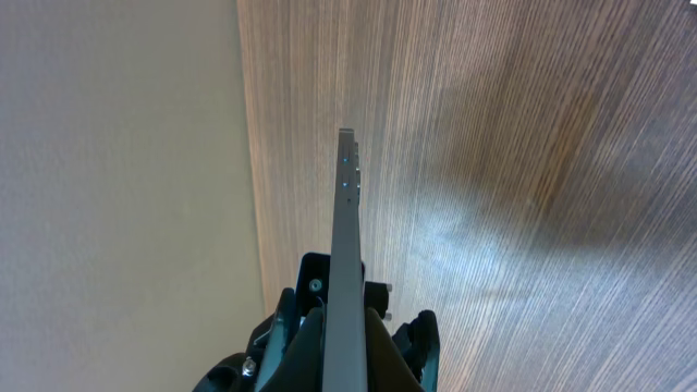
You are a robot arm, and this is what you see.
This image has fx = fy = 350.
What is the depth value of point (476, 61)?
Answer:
26.8 cm or so.
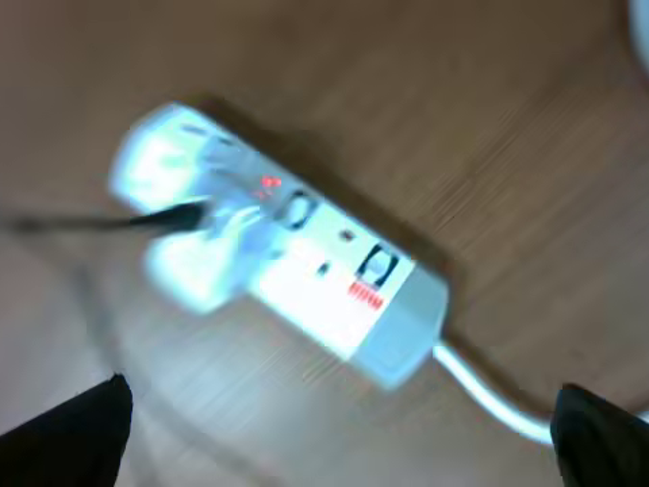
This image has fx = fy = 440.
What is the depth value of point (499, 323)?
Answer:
24.9 cm or so.
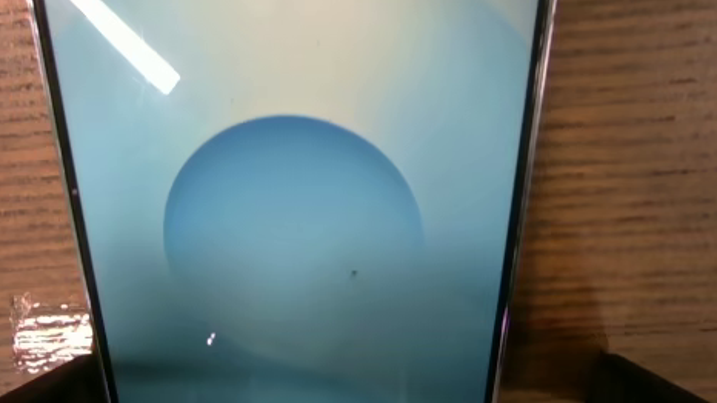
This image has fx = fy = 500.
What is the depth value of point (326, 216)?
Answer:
7.8 cm or so.
